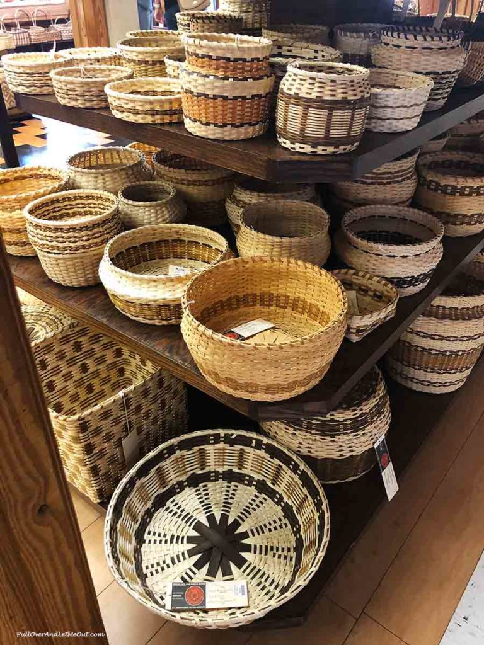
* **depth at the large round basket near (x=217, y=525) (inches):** 49.0
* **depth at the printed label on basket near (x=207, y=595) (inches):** 44.9
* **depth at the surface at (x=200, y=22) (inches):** 50.0
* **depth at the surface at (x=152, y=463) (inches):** 49.3
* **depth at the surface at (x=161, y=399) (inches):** 52.1
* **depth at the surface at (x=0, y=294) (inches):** 30.4
